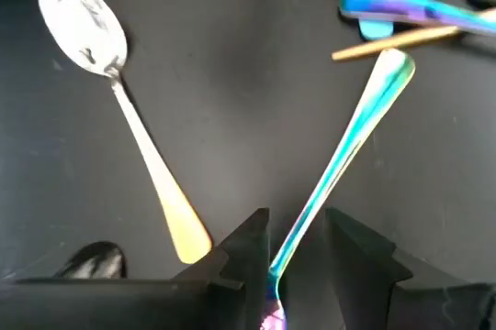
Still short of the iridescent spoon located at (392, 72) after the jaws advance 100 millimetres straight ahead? nope
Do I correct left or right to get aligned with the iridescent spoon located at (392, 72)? With the gripper as reference, the iridescent spoon located at (392, 72) sits to the right.
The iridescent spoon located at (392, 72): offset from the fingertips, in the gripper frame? In the end effector's frame, the offset from the fingertips to the iridescent spoon located at (392, 72) is 56 millimetres to the right, 49 millimetres up and 70 millimetres forward.
